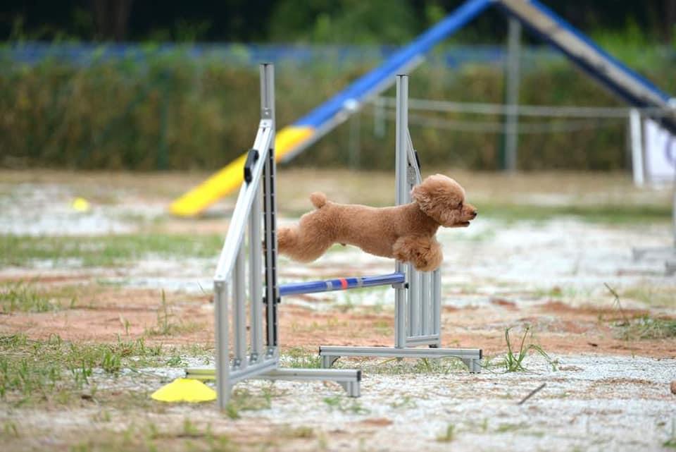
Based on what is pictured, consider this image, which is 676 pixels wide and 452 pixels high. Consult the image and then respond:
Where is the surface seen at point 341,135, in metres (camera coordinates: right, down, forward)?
(0.06, -1.79, 43.53)

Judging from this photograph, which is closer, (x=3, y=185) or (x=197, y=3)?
(x=3, y=185)

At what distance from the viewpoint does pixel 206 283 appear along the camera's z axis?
55.5ft

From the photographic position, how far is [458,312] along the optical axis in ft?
48.1

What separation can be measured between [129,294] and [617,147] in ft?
98.7

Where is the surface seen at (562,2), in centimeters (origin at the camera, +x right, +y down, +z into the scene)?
(653, -648, 6397)

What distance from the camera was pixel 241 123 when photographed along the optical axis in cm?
4225

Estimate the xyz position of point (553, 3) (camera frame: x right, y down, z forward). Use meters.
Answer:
(6.22, -6.40, 63.53)

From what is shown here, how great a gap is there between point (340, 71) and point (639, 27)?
22791 millimetres

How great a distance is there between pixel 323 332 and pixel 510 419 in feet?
15.2

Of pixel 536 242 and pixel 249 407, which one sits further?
pixel 536 242

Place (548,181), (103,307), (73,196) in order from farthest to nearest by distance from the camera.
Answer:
(548,181), (73,196), (103,307)

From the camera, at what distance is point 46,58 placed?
129ft

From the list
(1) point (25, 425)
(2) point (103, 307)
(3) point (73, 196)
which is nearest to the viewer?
(1) point (25, 425)

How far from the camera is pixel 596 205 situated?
107ft

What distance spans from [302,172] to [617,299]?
29.1 metres

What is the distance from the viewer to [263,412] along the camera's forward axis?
28.2 feet

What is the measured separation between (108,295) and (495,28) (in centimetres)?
5134

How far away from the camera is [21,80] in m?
38.5

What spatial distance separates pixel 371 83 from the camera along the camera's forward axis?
93.8 ft

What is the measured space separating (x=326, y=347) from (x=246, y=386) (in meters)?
0.94

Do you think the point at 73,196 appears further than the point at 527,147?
No

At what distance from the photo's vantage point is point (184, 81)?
4156cm
